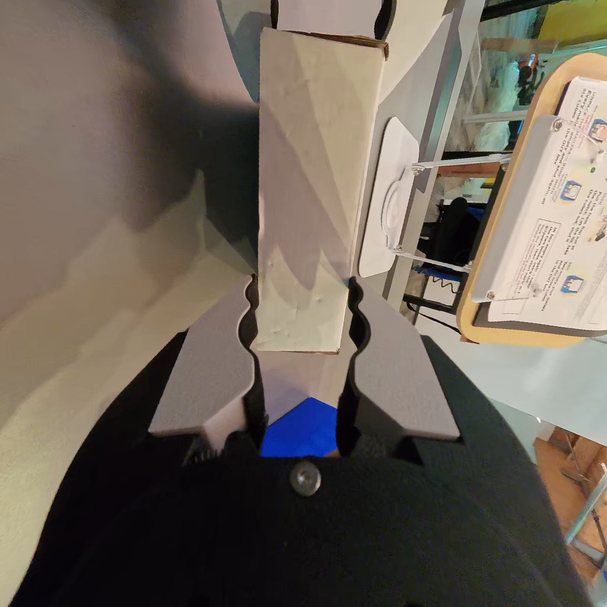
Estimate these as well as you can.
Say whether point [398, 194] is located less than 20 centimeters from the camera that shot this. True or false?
False.
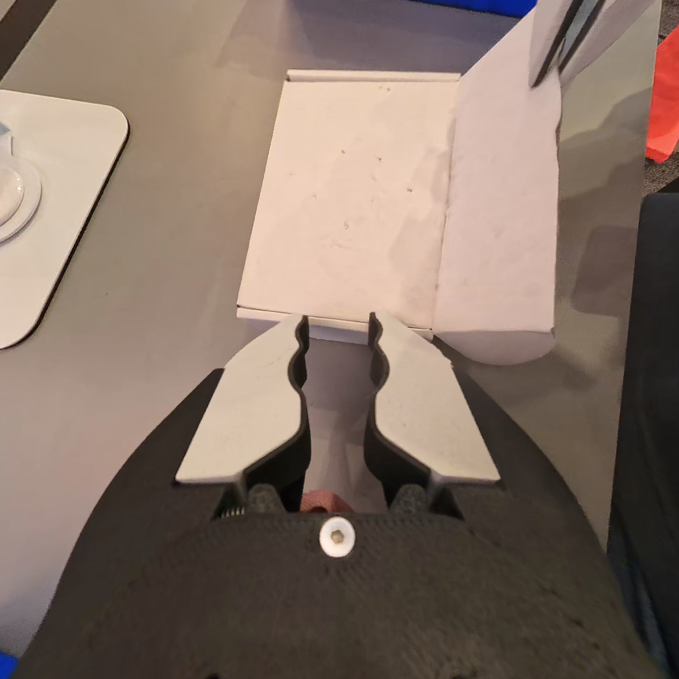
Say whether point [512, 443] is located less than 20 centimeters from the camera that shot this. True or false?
True.
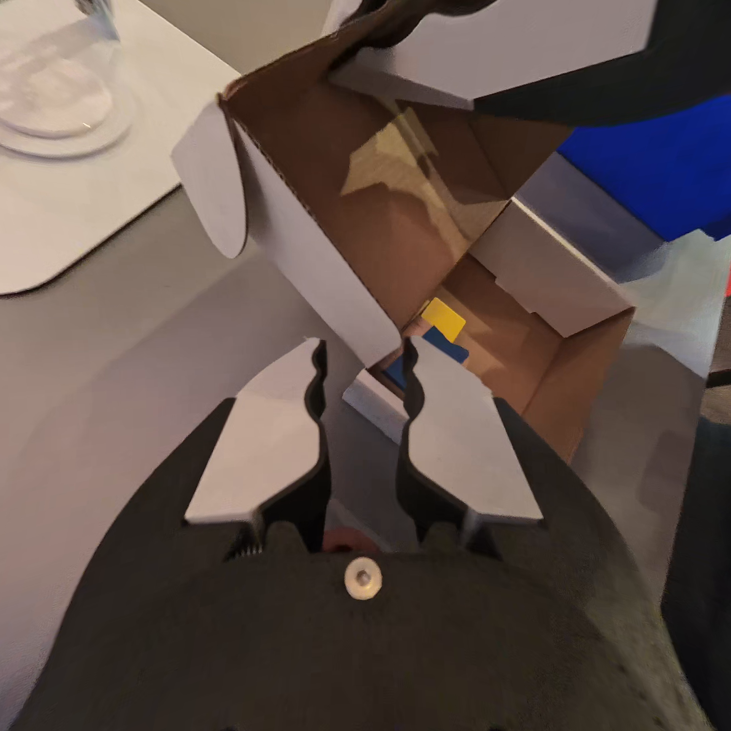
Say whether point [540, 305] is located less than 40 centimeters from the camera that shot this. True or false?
True.
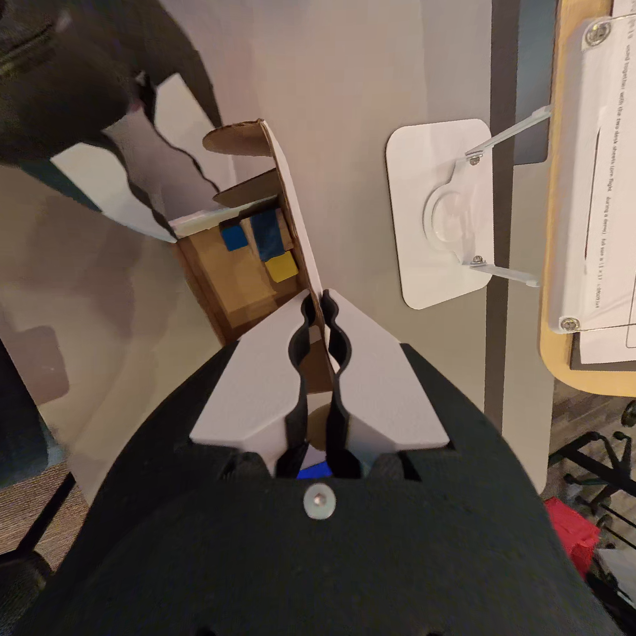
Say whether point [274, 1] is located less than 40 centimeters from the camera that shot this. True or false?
True.
